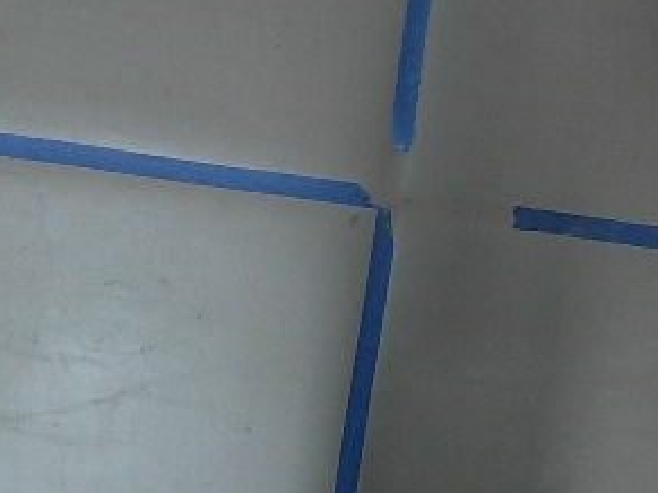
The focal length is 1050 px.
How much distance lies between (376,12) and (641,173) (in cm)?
13.7

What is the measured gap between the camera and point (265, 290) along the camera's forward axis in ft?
1.55

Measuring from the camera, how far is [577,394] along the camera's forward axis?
47.6 centimetres

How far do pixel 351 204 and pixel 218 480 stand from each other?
141 millimetres

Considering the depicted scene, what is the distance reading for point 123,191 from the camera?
0.47 m

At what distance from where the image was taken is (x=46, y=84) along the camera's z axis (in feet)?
1.52

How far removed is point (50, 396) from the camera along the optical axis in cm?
47.4

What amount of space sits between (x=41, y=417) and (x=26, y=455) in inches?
0.78

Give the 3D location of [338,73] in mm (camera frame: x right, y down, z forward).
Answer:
(4, -76, 465)

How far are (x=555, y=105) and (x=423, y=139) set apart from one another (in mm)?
60

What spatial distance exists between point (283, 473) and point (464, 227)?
140 millimetres

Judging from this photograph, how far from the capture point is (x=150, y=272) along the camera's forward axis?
0.47m

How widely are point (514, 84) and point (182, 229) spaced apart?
161mm

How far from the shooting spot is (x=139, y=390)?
474mm

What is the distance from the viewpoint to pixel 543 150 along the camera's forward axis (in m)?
0.47

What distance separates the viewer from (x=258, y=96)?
46.5 cm

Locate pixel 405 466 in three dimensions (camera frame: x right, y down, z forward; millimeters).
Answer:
(35, 102, 478)

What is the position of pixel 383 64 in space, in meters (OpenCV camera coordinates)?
(0.024, -0.080, 0.465)
